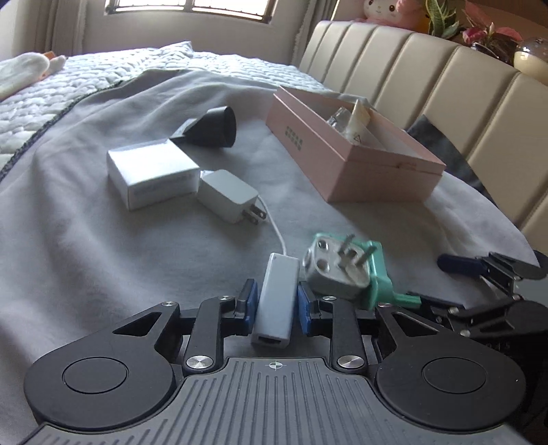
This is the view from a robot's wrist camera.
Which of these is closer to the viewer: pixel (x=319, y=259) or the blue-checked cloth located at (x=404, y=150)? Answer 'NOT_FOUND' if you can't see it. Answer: NOT_FOUND
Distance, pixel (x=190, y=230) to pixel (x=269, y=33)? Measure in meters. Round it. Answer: About 2.23 metres
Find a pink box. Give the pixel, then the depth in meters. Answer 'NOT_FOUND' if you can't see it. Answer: (x=353, y=151), 0.23 metres
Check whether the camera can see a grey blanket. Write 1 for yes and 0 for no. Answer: 1
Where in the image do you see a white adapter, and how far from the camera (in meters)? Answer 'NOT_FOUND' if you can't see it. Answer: (x=276, y=298), 0.13 metres
